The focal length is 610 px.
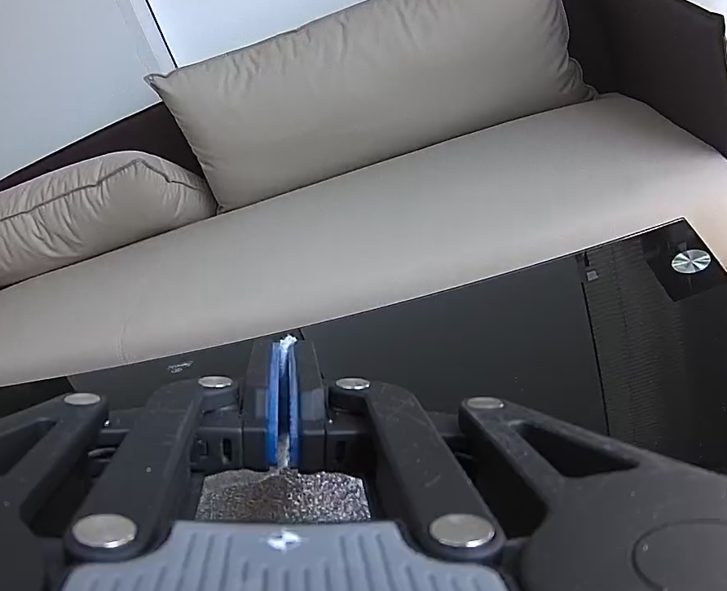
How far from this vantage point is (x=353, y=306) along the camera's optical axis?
2.802 ft

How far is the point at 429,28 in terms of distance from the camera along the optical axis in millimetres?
1179

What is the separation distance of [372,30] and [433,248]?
0.614 meters

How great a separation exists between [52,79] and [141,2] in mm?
403

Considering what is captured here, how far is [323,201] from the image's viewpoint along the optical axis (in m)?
1.193

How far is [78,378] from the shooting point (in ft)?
2.619

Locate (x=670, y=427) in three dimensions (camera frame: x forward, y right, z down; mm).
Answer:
(370, 210, 95)

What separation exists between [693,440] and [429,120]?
1.030 metres

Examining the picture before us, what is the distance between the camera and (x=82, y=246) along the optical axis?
1.445 metres

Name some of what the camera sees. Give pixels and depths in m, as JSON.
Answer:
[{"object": "tabletop", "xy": [696, 350], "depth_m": 0.418}]

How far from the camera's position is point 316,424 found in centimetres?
10.3

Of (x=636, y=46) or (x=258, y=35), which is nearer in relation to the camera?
(x=636, y=46)

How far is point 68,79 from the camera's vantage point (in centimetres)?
164.4

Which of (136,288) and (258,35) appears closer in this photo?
(136,288)

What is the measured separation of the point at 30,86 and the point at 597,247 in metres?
1.809

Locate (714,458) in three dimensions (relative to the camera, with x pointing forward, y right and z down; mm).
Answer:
(330, 224, 109)

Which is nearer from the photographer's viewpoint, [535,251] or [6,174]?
[535,251]

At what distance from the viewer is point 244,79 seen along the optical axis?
129.6 centimetres
